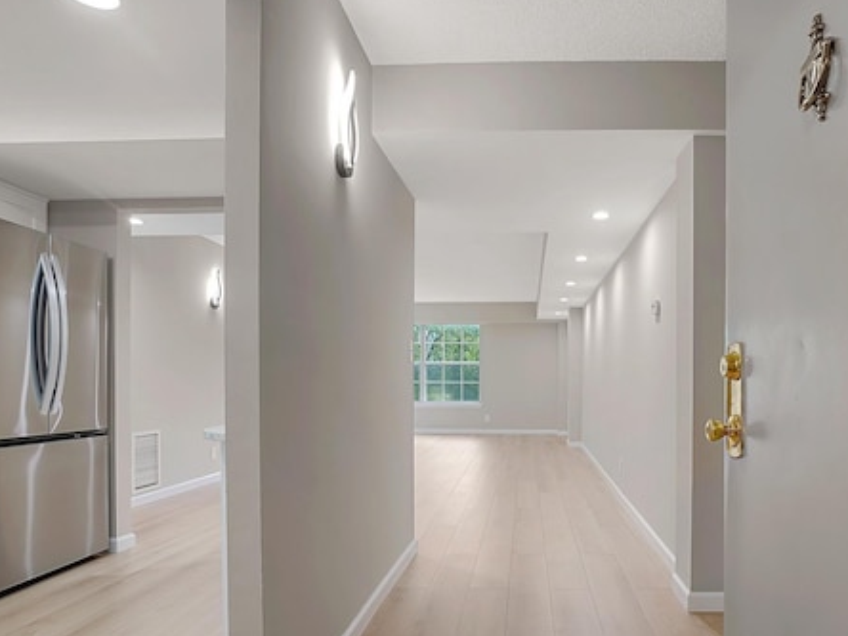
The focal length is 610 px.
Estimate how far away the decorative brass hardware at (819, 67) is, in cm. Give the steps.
Opposite edges: (820, 13), (807, 112)
Physical span ≈ 12.7 cm
Apparent span = √((820 - 807)² + (112 - 13)²) = 100 px
Distance from the camera = focal length × physical span / apparent span = 610 × 12.7 / 100 = 77.5 cm
